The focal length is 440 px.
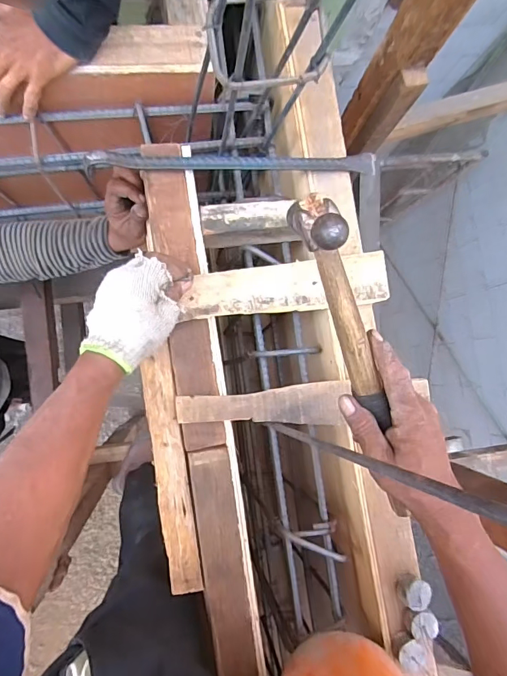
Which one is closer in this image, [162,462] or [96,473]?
[162,462]

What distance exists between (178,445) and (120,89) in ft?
1.56

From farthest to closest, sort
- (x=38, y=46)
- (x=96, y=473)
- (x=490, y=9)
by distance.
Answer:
1. (x=490, y=9)
2. (x=96, y=473)
3. (x=38, y=46)

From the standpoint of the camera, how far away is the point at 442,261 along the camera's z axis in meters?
2.65

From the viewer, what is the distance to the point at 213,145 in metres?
0.62

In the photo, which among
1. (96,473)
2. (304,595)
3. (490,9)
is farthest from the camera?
(490,9)

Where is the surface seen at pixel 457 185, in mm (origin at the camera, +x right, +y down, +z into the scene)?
(1149, -856, 2453)

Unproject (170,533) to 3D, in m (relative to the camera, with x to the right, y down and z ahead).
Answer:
(-0.099, 0.233, 0.519)

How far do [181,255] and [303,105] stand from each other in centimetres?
27.8

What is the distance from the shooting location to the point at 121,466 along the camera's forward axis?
1108 millimetres

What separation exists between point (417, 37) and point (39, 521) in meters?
0.72

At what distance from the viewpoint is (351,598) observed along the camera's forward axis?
64.5cm

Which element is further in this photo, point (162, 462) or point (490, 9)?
point (490, 9)

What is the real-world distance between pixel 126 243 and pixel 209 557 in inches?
17.58

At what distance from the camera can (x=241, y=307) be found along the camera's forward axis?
54.4 centimetres

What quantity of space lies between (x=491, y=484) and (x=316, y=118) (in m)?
0.58

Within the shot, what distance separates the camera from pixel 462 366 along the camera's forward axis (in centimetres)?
269.0

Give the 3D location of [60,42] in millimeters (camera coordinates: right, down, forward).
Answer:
(-236, -362, 534)

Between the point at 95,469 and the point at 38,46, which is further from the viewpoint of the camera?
the point at 95,469

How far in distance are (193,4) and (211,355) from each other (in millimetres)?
474

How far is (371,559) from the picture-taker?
57.2 centimetres

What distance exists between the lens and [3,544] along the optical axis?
31.6 cm

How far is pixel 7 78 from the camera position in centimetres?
53.2
